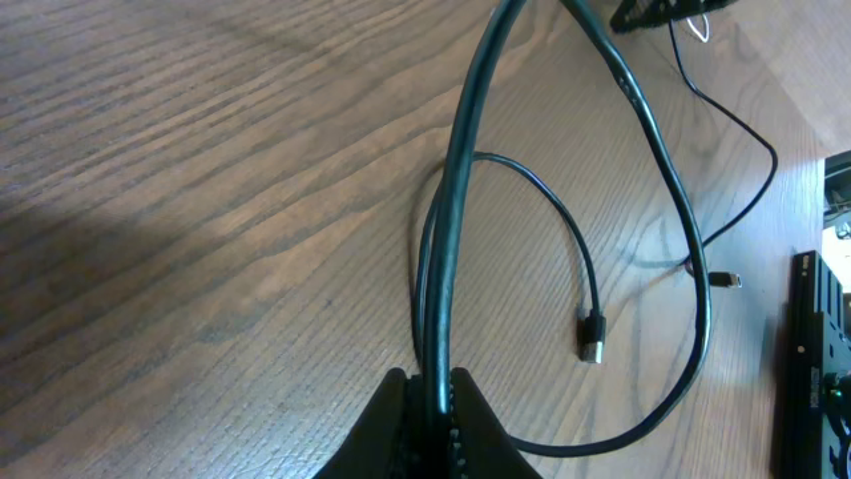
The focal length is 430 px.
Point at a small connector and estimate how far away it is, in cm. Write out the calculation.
Position in the image: (592, 331)
Edges: (593, 313), (593, 362)
Apparent span = 362 - 313 = 49 px
Real span: about 3.1 cm
Distance = focal length * real span / apparent span = 430 * 3.1 / 49 = 27.2 cm
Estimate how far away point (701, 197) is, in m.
0.439
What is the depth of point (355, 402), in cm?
19.5
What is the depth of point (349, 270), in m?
0.214
